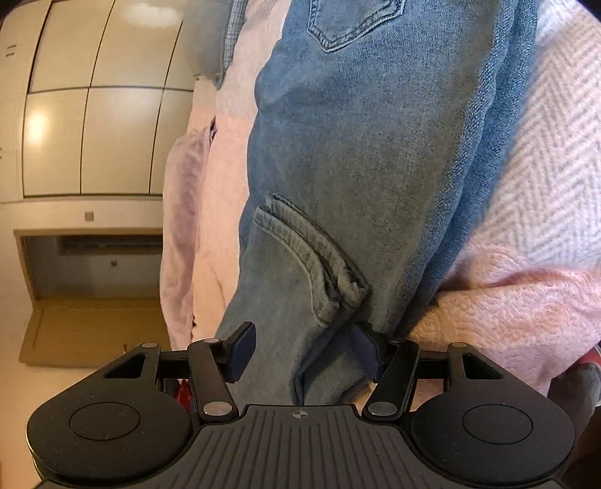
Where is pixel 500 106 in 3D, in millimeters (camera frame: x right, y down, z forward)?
(82, -63, 78)

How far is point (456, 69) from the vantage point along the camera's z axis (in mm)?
86

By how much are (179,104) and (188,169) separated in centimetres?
157.1

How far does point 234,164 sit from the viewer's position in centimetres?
50.2

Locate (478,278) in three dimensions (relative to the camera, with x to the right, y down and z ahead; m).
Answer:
(0.081, 0.007, 0.107)

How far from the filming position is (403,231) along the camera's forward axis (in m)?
0.124

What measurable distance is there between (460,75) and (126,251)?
12.242ft

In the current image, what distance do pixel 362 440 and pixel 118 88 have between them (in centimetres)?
245.3

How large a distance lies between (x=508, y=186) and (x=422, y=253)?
48mm

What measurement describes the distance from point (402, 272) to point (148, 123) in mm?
2339

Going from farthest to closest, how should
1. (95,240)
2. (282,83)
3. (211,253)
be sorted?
(95,240) > (211,253) > (282,83)

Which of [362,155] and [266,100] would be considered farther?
[266,100]

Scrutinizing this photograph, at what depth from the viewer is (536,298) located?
0.085 meters

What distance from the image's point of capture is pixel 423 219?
11.1cm

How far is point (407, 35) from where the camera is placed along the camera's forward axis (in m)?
0.099

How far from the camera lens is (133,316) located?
2.190 metres

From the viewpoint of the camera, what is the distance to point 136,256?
122.96 inches

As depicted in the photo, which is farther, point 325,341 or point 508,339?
point 325,341

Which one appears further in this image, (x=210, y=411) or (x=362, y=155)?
(x=362, y=155)

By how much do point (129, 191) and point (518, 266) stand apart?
2496mm

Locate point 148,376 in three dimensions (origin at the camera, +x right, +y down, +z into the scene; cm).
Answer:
(-4.2, 3.2, 6.6)

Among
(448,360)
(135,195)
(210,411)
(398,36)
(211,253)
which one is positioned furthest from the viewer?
(135,195)

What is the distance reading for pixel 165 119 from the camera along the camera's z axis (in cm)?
181.6
